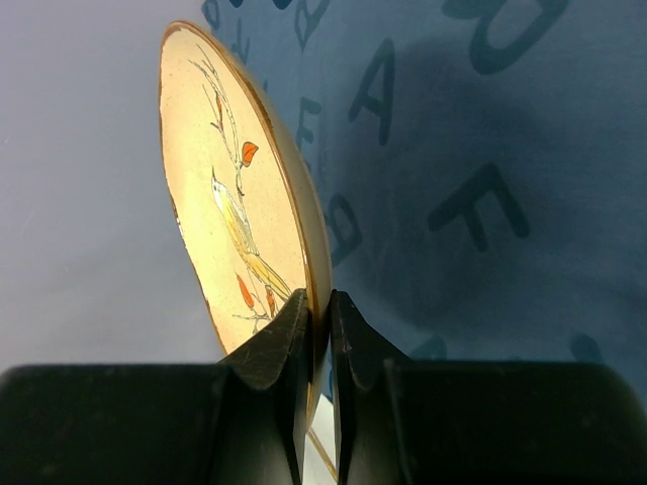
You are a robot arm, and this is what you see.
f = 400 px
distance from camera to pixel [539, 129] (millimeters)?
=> 163 mm
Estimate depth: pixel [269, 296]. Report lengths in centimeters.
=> 20.7 cm
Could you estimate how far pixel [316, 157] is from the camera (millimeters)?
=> 326 mm
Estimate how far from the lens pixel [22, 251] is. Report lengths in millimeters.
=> 519 mm
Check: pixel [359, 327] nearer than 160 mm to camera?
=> Yes
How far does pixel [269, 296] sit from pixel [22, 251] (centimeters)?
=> 48.1 cm
